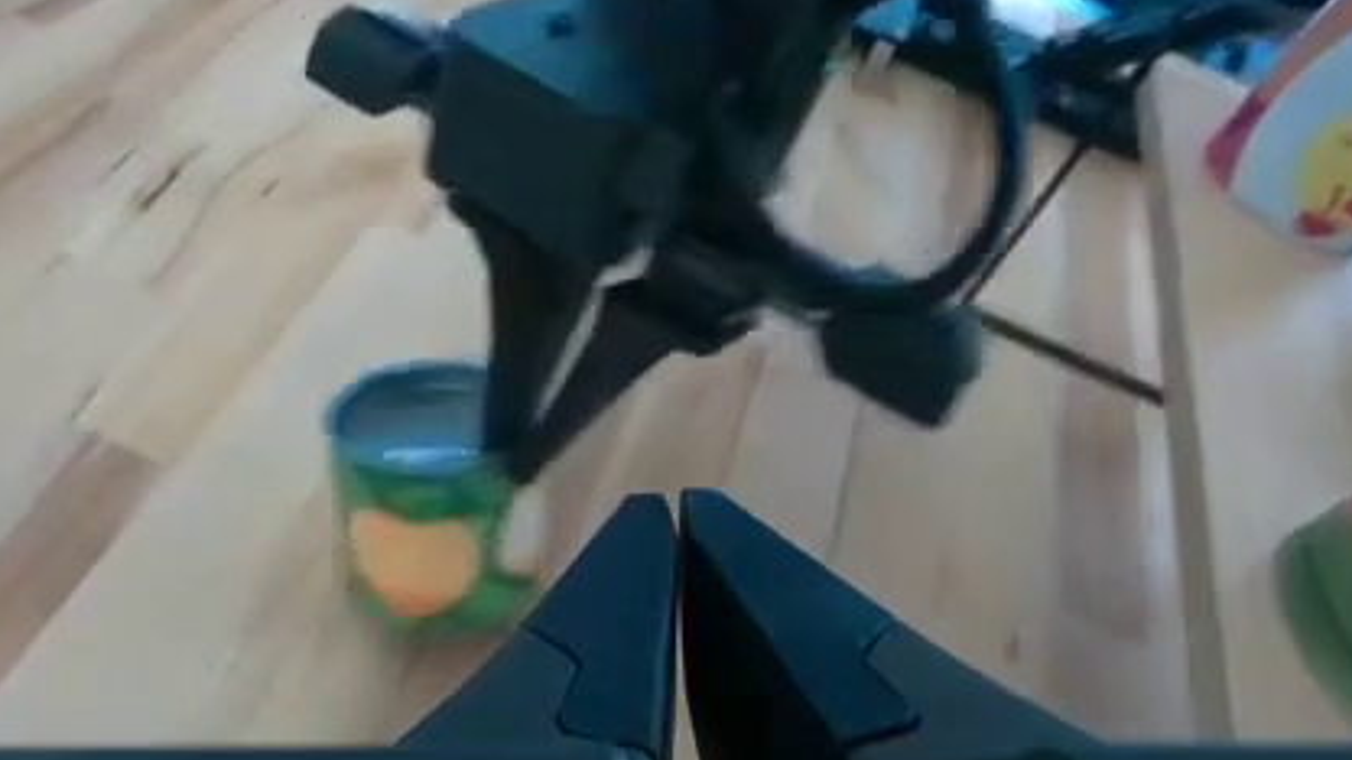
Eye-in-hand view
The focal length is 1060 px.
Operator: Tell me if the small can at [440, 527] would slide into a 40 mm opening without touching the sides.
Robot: No
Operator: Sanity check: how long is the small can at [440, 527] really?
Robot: ~86 mm
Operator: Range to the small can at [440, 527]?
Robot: ~299 mm
